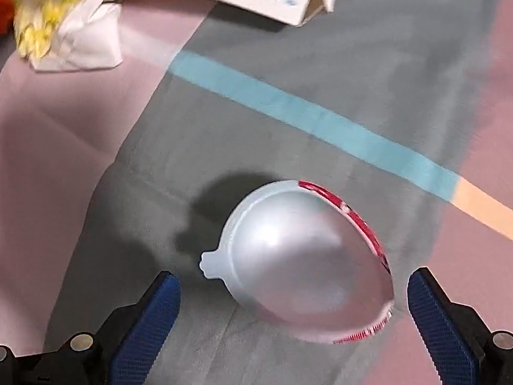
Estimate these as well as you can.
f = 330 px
object width the foil lid: 5.2 centimetres
the foil lid @ (304, 258) to the bench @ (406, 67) straight line: 11.3 centimetres
